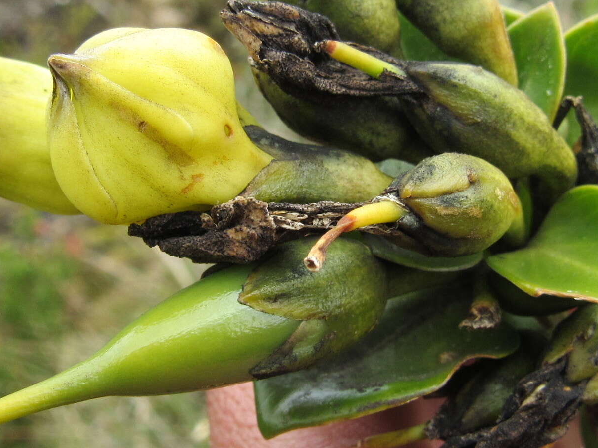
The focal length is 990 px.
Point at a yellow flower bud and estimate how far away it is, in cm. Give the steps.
Position in the image: (147, 124)
Endpoints: (53, 92), (264, 164)
Size in the image = √((264 - 53)² + (164 - 92)²) = 223 px
True size ≈ 2.7 cm
Depth = focal length · true size / size in the image = 990 · 2.7 / 223 = 12.0 cm
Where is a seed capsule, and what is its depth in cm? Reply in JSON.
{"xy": [208, 339], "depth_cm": 12.5}
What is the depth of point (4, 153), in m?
0.132
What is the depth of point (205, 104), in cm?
12.3
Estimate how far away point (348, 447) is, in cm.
17.3
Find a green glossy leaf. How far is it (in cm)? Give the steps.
Position in the image: (383, 364)
Endpoints: (259, 418), (507, 325)
Size in the image = √((507 - 259)² + (418 - 325)²) = 265 px
True size ≈ 3.9 cm
Depth = focal length · true size / size in the image = 990 · 3.9 / 265 = 14.6 cm
